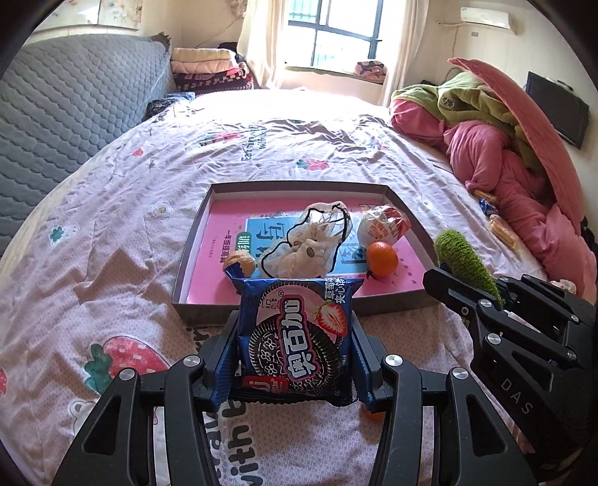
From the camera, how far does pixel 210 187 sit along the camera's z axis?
33.3cm

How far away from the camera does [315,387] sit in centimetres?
8.5

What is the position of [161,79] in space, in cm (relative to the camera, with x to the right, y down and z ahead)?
(-87.1, -115.0, 97.1)

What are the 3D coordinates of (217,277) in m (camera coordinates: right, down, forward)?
(-0.086, 0.024, 0.244)

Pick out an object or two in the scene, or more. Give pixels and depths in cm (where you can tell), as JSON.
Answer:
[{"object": "tangerine", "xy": [381, 258], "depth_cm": 24.0}, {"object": "small tan bun", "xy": [240, 261], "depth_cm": 23.0}, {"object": "white drawstring bag", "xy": [312, 239]}, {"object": "blue cookie packet", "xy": [296, 342], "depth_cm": 9.1}, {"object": "shallow tray", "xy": [194, 232], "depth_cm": 26.6}, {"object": "red-and-white wrapped snack", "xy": [382, 226], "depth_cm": 26.1}]

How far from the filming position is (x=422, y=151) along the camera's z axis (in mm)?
681

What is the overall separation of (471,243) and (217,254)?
42.5 centimetres

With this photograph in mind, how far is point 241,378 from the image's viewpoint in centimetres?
8.5

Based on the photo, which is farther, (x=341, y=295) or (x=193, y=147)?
(x=193, y=147)

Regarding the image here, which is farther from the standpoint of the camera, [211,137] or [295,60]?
[295,60]

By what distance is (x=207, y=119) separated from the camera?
654 millimetres

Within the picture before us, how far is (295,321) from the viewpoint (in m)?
0.094

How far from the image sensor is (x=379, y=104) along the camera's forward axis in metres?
2.382

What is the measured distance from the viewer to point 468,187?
51.3cm

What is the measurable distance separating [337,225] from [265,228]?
0.130 meters

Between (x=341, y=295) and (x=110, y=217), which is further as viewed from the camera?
(x=110, y=217)

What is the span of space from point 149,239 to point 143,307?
0.107m

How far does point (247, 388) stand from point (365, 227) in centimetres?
23.2
